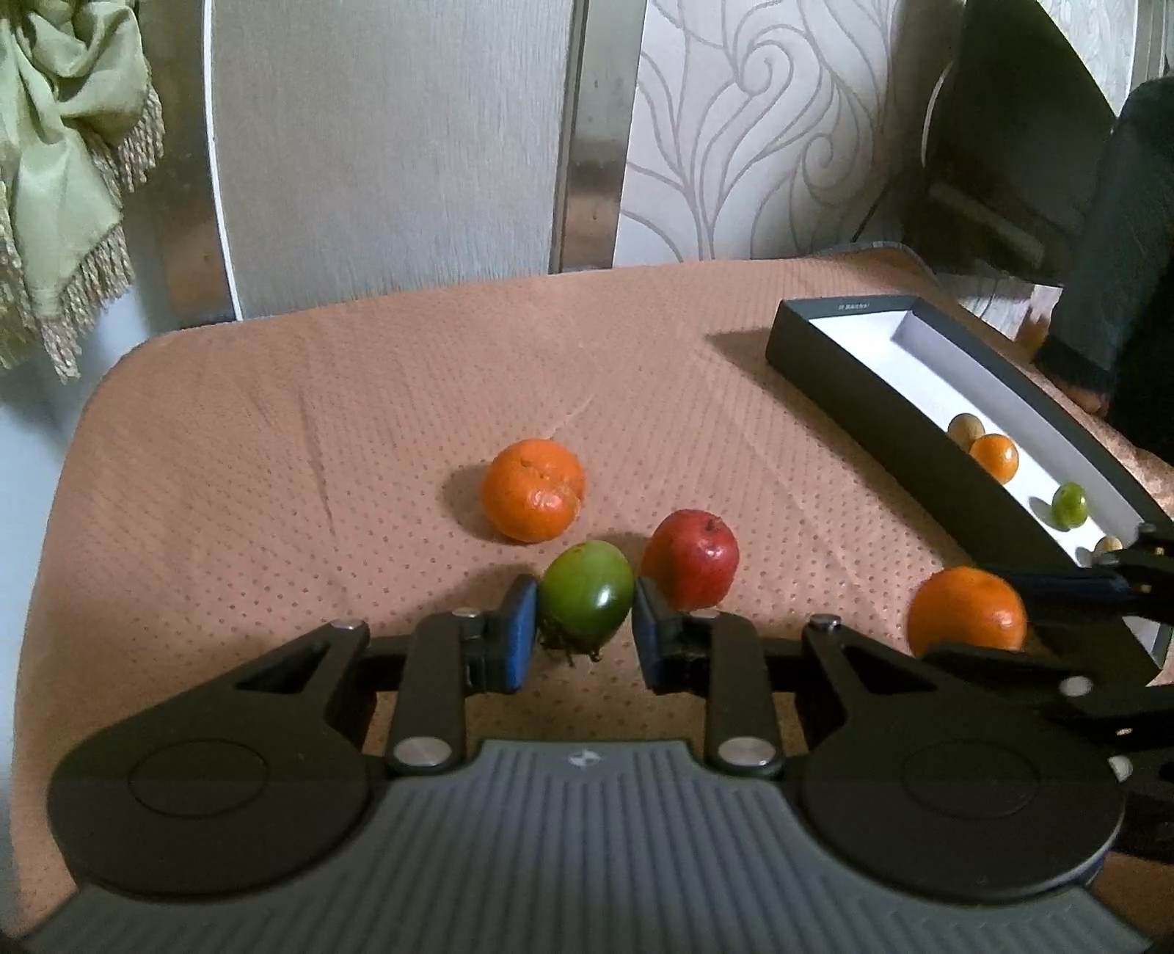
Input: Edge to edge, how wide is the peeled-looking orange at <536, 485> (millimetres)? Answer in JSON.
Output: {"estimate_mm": 37}
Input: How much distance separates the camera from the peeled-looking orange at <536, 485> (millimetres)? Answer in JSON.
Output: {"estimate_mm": 194}
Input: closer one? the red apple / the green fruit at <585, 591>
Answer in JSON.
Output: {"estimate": "green fruit"}
